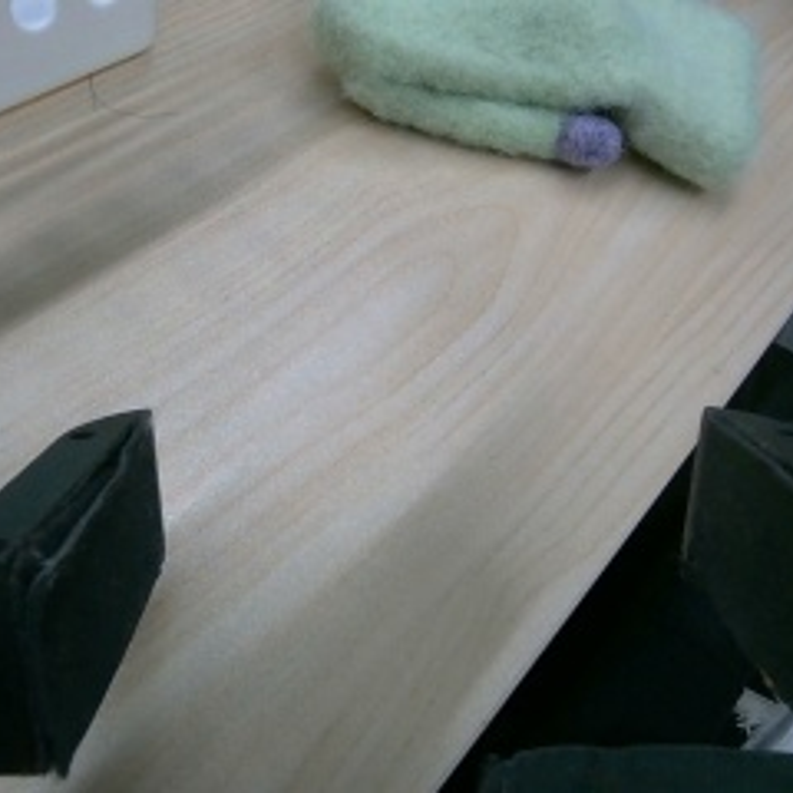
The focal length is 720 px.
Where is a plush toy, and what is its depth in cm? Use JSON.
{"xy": [566, 80], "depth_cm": 16.2}
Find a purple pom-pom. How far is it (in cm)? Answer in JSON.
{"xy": [589, 137], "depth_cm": 16.6}
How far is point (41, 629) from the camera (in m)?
0.064
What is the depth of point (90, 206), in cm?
14.0
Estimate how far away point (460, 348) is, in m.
0.143
